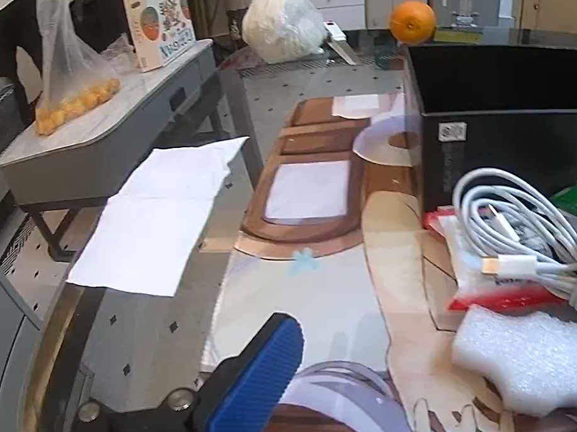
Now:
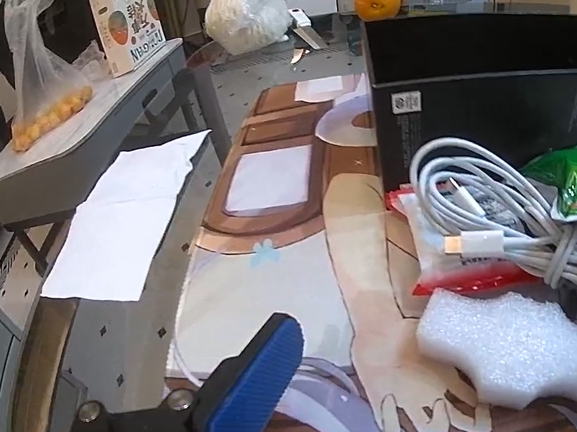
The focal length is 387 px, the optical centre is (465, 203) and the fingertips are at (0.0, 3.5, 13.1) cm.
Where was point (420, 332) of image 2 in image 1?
[456, 344]
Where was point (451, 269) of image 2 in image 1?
[485, 288]
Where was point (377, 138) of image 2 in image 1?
[415, 160]
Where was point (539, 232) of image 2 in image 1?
[566, 259]
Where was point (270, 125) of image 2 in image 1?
[309, 138]
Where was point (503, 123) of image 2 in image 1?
[537, 154]
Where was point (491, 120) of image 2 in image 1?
[526, 151]
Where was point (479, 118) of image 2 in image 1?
[516, 149]
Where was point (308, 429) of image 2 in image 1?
[343, 427]
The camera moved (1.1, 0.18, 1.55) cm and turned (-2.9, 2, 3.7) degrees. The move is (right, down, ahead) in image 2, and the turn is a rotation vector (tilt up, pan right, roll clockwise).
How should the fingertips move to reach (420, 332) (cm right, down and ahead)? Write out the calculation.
Match in image 1: (456, 344)
Lens distortion: small
With the camera's turn undone = (456, 344) rotated by (2.9, -2, -3.7) degrees = (451, 323)
Shift in x = 451 - 420 = 31 px
Pixels from centre = 451 - 465 = -14 px
Depth = (focal length × move right - pixels from centre × move ahead) / shift = (387 × 1.1 - (-14) × 1.55) / 31 = (425.7 - (-21.7)) / 31 = 447.4 / 31 = 14.4 cm
Right of the camera ≈ -1.8 cm
Down from the camera ≈ 5.1 cm
From the fingertips = (right, down, depth) - fingertips = (-1.8, 5.1, 14.4) - (0.0, 3.5, 13.1) = (-1.8, 1.6, 1.3) cm
Between the fingers? no
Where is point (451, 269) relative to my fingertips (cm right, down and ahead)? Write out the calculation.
Match in image 1: (485, 288)
Lens distortion: small
With the camera's turn undone = (485, 288) rotated by (2.9, -2, -3.7) degrees = (476, 267)
Shift in x = 476 - 451 = 25 px
Pixels from centre = 476 - 465 = 11 px
Depth = (focal length × move right - pixels from centre × move ahead) / shift = (387 × 1.1 - 11 × 1.55) / 25 = (425.7 - 17.05) / 25 = 408.65 / 25 = 16.3 cm
Right of the camera = (x - centre x) × depth / focal length = (451 - 465) × 16.3 / 387 = -0.6 cm
Down from the camera = (y - centre y) × depth / focal length = (269 - 203) × 16.3 / 387 = 2.8 cm
From the fingertips = (right, down, depth) - fingertips = (-0.6, 2.8, 16.3) - (0.0, 3.5, 13.1) = (-0.6, -0.7, 3.2) cm
Between the fingers? no
